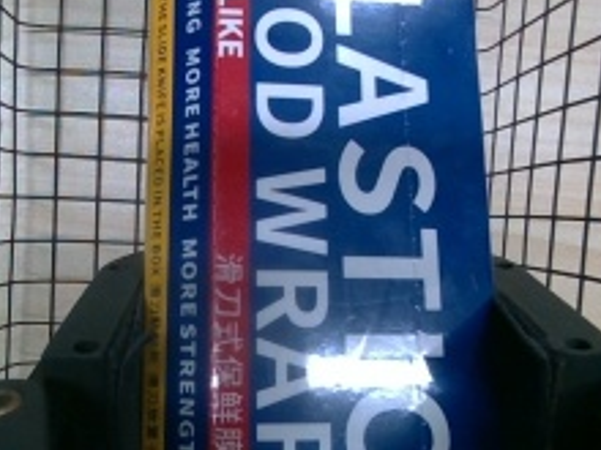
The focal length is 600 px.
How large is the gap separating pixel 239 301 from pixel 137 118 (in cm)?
12.0

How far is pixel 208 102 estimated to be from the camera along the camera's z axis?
8.4 cm

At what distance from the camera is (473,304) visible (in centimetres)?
8.4

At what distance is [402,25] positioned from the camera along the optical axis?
0.300ft

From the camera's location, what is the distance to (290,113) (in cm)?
8.5

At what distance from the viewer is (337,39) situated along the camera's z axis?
89 millimetres

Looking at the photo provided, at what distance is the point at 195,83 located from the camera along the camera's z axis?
0.084 m

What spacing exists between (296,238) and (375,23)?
35mm

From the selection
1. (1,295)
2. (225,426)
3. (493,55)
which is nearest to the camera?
(225,426)

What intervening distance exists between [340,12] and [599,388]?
0.202ft

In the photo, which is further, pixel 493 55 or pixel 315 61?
pixel 493 55

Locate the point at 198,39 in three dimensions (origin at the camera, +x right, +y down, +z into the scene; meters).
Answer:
(-0.015, -0.027, 0.086)

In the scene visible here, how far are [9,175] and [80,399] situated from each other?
5.14 inches

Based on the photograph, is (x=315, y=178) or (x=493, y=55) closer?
(x=315, y=178)

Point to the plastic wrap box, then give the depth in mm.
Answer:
(323, 271), 81 mm

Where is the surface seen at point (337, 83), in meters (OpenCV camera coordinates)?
(0.005, -0.020, 0.088)

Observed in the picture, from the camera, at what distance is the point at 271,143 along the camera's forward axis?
8.4 centimetres

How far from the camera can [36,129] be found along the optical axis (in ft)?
0.580
